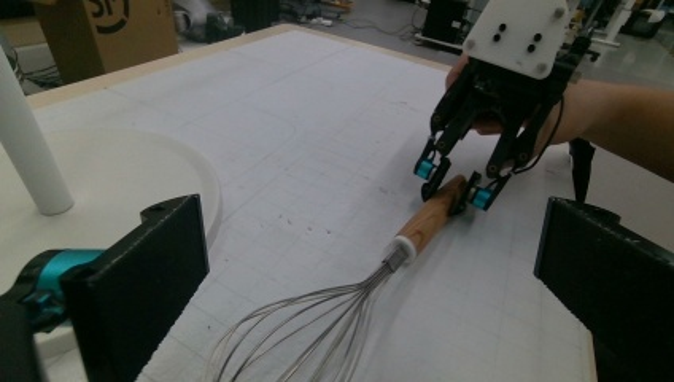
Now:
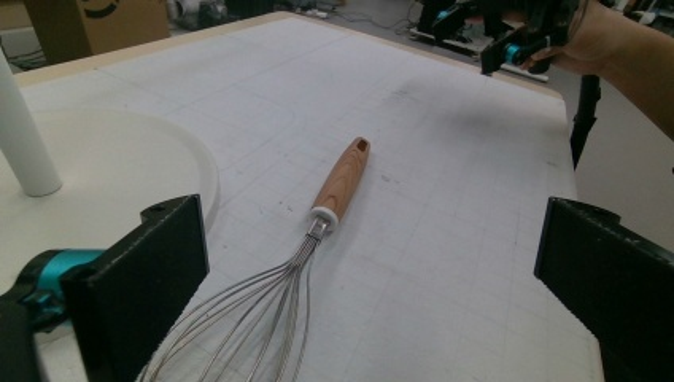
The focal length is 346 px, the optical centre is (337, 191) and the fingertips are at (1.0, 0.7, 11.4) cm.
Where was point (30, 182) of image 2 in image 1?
[44, 200]
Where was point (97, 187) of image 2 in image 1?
[106, 205]
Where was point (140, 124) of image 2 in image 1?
[147, 142]
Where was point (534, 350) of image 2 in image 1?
[526, 359]
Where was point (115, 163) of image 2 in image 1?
[123, 181]
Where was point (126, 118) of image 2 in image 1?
[134, 137]
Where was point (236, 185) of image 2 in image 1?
[237, 199]
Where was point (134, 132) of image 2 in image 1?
[141, 150]
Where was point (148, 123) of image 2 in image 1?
[155, 141]
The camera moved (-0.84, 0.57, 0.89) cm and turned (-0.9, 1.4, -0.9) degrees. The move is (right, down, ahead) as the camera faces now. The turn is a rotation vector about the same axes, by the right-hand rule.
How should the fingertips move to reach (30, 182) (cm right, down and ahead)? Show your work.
Same point in image 1: (44, 200)
Lens distortion: small
With the camera's turn undone = (44, 200) rotated by (0.9, -1.4, 0.9) degrees = (29, 190)
Shift in y = 190 − 182 = 8 px, too small to triangulate
Depth ≈ 20.4 cm
Right of the camera ≈ -18.3 cm
Down from the camera ≈ -0.5 cm
Offset = (right, down, depth) − fingertips = (-18.3, -0.5, 20.4) − (1.0, 0.7, 11.4) = (-19.3, -1.2, 9.0) cm
Would the fingertips close on that exact spot? no
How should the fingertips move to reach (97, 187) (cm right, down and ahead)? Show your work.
Same point in image 1: (106, 205)
Lens distortion: small
With the camera's turn undone = (106, 205) rotated by (0.9, -1.4, 0.9) degrees = (94, 196)
Shift in y = 196 − 187 = 9 px, too small to triangulate
Depth ≈ 22.4 cm
Right of the camera ≈ -15.7 cm
Down from the camera ≈ -0.3 cm
Offset = (right, down, depth) − fingertips = (-15.7, -0.3, 22.4) − (1.0, 0.7, 11.4) = (-16.7, -1.0, 11.0) cm
Would the fingertips close on that exact spot? no
